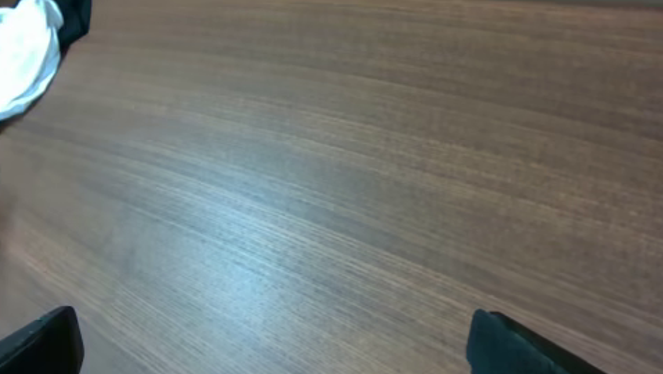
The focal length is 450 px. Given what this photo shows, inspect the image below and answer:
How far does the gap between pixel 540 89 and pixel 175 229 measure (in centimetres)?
30.7

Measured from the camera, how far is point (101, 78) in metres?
0.510

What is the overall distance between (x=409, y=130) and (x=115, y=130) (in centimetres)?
31.3

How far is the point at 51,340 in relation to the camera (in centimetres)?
7.8

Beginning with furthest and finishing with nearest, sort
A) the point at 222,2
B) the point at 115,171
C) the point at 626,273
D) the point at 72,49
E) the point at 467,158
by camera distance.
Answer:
the point at 72,49, the point at 222,2, the point at 115,171, the point at 467,158, the point at 626,273

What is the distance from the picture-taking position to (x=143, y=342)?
344 millimetres

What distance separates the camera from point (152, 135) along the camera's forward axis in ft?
1.443

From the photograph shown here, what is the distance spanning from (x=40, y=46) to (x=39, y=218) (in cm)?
25.4

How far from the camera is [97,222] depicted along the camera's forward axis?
0.414 meters

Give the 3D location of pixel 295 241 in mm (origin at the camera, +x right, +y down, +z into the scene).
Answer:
(-28, 41, 341)

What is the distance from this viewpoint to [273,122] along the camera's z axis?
15.64 inches

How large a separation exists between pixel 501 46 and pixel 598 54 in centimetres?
6.4

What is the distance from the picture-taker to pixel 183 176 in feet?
1.323

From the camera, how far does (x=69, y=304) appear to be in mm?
382

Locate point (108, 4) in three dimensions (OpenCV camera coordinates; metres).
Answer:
(-0.307, -0.251, 0.578)

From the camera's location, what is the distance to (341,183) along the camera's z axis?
13.79 inches

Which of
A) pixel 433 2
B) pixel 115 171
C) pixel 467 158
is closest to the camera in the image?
pixel 467 158

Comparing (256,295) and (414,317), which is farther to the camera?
(256,295)

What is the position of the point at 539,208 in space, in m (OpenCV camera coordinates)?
(0.130, 0.013, 0.299)

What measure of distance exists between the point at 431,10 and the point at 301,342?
0.293 m

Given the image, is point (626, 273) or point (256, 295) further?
point (256, 295)

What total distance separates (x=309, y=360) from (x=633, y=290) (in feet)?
0.631

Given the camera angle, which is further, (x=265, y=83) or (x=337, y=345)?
(x=265, y=83)
